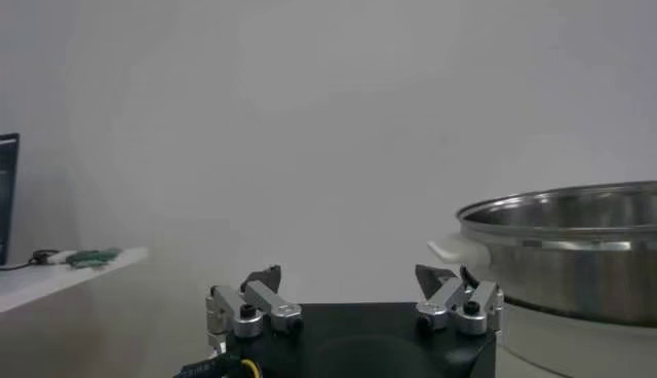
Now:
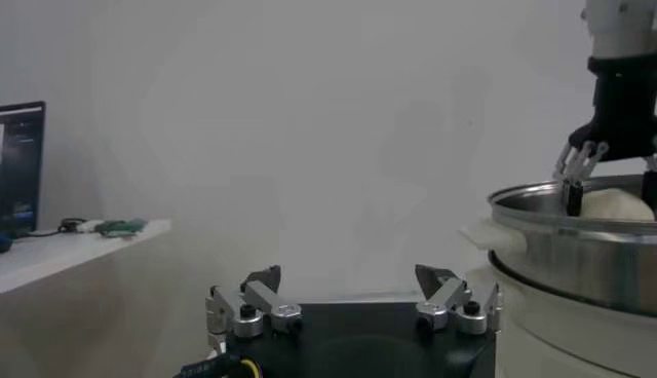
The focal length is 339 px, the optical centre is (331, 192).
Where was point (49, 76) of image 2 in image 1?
[25, 107]
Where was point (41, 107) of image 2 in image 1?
[15, 139]
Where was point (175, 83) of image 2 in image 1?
[152, 111]
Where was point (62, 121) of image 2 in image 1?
[37, 152]
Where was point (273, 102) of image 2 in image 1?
[250, 126]
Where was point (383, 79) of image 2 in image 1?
[357, 100]
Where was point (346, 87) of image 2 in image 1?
[321, 109]
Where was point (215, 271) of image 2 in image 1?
[195, 299]
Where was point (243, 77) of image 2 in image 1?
[220, 103]
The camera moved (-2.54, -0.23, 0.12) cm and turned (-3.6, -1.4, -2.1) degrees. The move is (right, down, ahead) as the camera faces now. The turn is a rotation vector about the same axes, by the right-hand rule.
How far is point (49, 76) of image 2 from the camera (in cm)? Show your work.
In image 1: (25, 107)
Lens distortion: small
With the camera's turn undone = (25, 107) rotated by (3.6, 1.4, 2.1) degrees = (38, 75)
Disparity in x = 38 - 49 = -11 px
Pixels from centre = 38 - 331 = -293 px
Depth = (focal length · move right - pixels from centre · move ahead) / disparity = (339 · (-2.54) - (-293) · 0.12) / (-11) = (-861.06 - (-35.16)) / (-11) = -825.9 / (-11) = 75.1 cm
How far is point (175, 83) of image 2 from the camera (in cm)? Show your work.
In image 1: (152, 111)
Lens distortion: small
With the camera's turn undone = (152, 111) rotated by (3.6, 1.4, 2.1) degrees = (163, 83)
Disparity in x = 163 - 175 = -12 px
Pixels from centre = 163 - 331 = -168 px
Depth = (focal length · move right - pixels from centre · move ahead) / disparity = (339 · (-2.54) - (-168) · 0.12) / (-12) = (-861.06 - (-20.16)) / (-12) = -840.9 / (-12) = 70.1 cm
